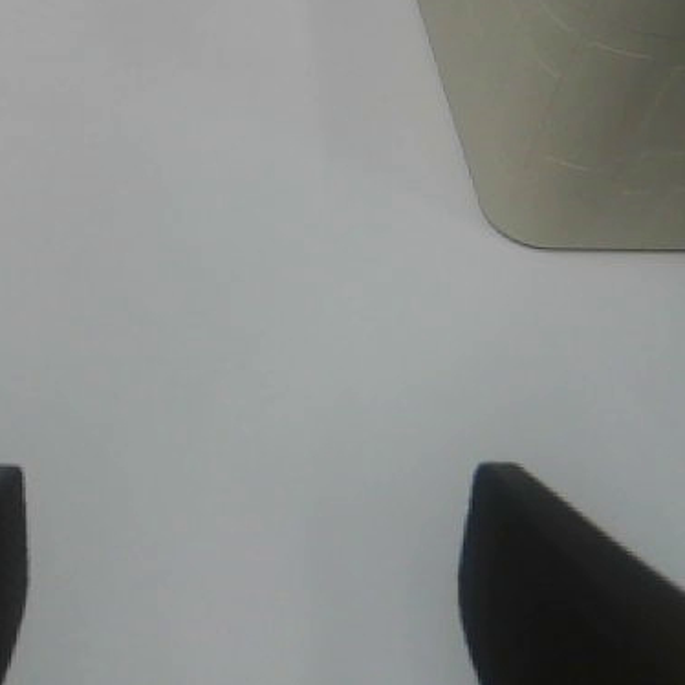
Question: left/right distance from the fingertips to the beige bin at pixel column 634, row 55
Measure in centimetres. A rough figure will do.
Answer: Looks like 16 cm to the right.

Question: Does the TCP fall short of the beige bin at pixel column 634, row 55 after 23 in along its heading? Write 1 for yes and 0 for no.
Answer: 0

